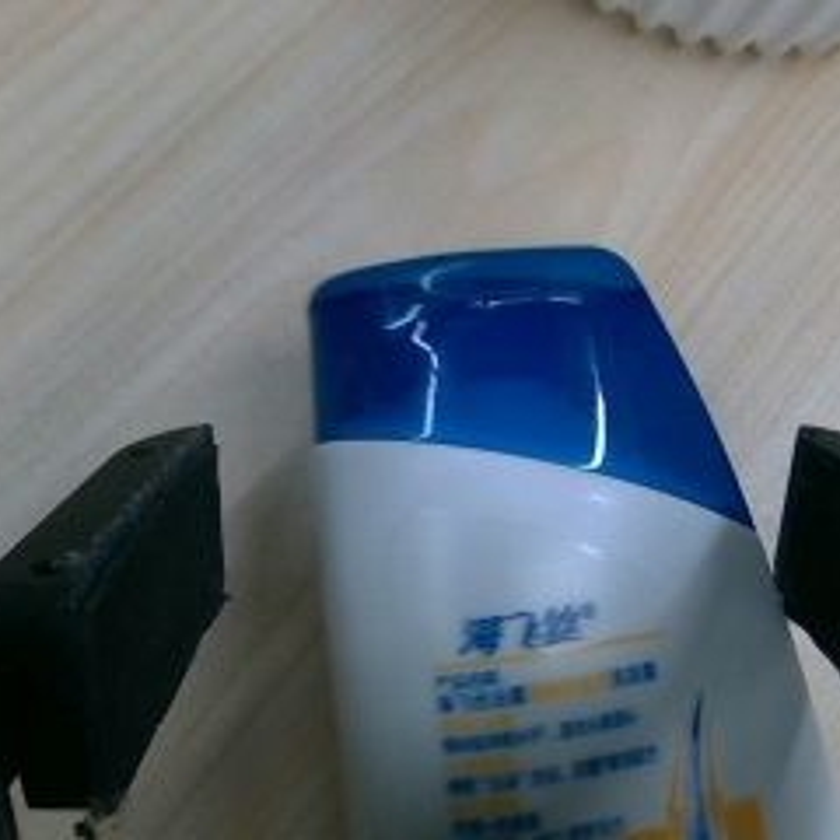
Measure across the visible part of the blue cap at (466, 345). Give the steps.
Real size ≈ 4.8 cm
Opposite edges: (311, 315), (699, 392)
Size in pixels = √((699 - 311)² + (392 - 315)²) = 396 px
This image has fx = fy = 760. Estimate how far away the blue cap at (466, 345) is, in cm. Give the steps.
Depth = focal length × real size / size in pixels = 760 × 4.8 / 396 = 9.2 cm
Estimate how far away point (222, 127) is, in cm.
12.4
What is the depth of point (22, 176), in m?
0.120
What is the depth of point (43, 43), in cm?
12.4
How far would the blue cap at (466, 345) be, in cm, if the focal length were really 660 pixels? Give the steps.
Depth = focal length × real size / size in pixels = 660 × 4.8 / 396 = 8.0 cm
